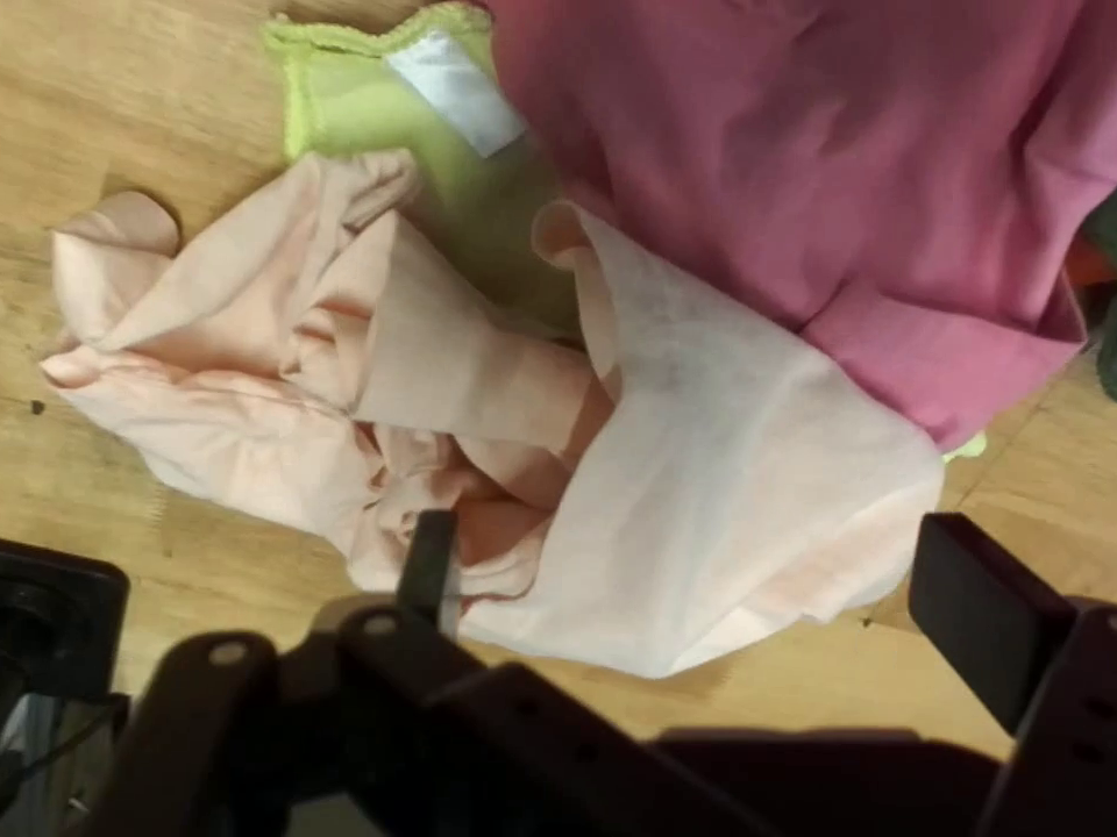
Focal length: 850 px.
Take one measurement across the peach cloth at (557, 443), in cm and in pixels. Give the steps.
Physical size ≈ 26.0 cm
Opposite edges: (102, 203), (857, 602)
Apparent size = √((857 - 102)² + (602 - 203)²) = 854 px
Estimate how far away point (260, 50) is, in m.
0.255
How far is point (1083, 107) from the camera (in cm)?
20.4
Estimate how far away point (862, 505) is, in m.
0.231
